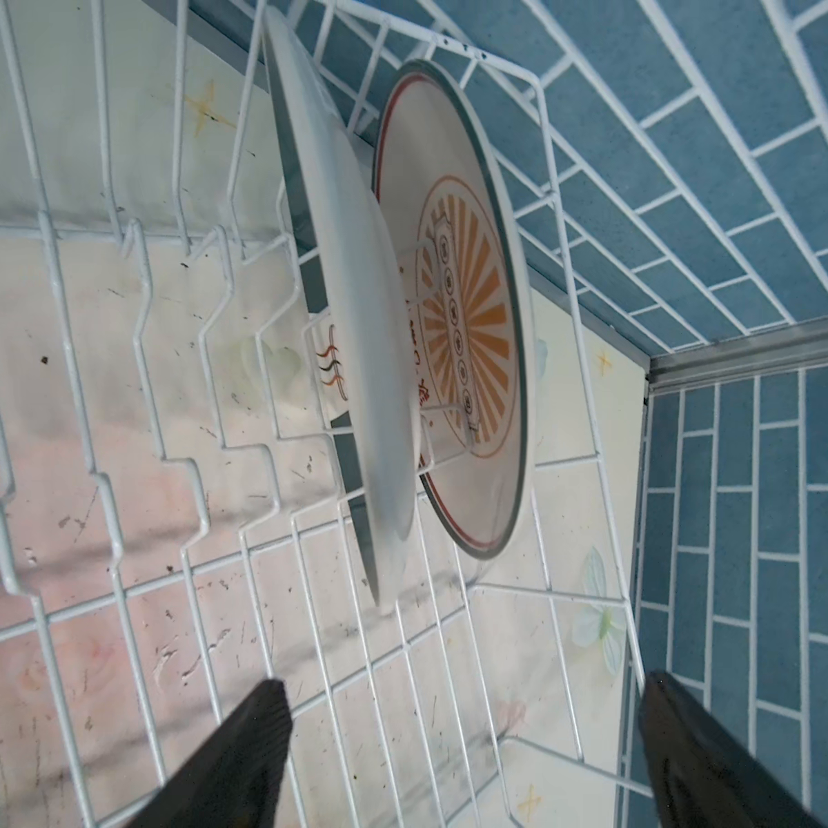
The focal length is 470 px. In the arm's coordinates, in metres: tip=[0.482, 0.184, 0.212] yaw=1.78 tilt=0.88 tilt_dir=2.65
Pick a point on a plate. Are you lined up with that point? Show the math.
Plate: pixel (440, 188)
Going straight down, the gripper lands at: (225, 585)
Offset right in the image: about 0.049 m
Offset up in the image: about 0.168 m
Image right, in the arm's axes = (cos(yaw), sin(yaw)) = (cos(1.78), sin(1.78)) = (-0.208, 0.978)
Image up, in the arm's axes = (-sin(yaw), cos(yaw)) = (-0.978, -0.208)
Move = offset right * image right + offset up * image up = 0.049 * (-0.208, 0.978) + 0.168 * (-0.978, -0.208) = (-0.174, 0.013) m
Target = tip + move = (0.482, 0.184) + (-0.174, 0.013) = (0.308, 0.197) m
Length of the move = sqrt((-0.174)^2 + 0.013^2) = 0.174 m
Lined up (within 0.02 m)? 0.174 >= 0.02, so no
